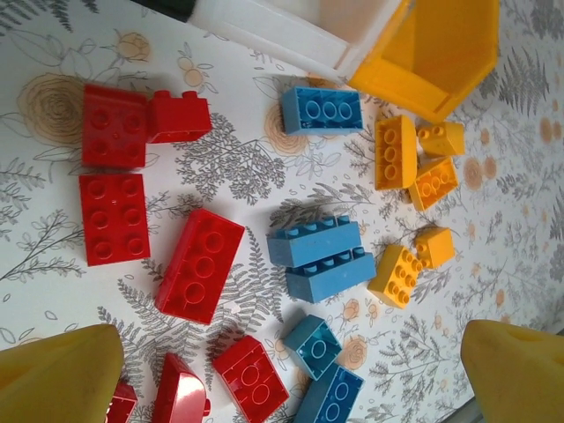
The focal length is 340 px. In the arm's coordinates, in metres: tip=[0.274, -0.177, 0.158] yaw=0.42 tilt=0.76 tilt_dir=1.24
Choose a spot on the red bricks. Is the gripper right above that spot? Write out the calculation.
Red bricks: pixel (198, 264)
Where the gripper would land: (173, 286)
Offset right in the picture ≈ 0.015 m
Offset up in the picture ≈ 0.012 m
Picture right, in the arm's axes = (cos(yaw), sin(yaw)) = (cos(0.42), sin(0.42)) = (0.913, 0.408)
Picture up, in the arm's axes = (-sin(yaw), cos(yaw)) = (-0.408, 0.913)
Move = offset right × picture right + offset up × picture up = 0.015 × (0.913, 0.408) + 0.012 × (-0.408, 0.913) = (0.009, 0.017) m
Target = tip + move = (0.274, -0.177) + (0.009, 0.017) = (0.283, -0.160) m
Length of the move = √(0.009² + 0.017²) = 0.019 m
Lined up (within 0.02 m)? 0.019 < 0.02, so yes
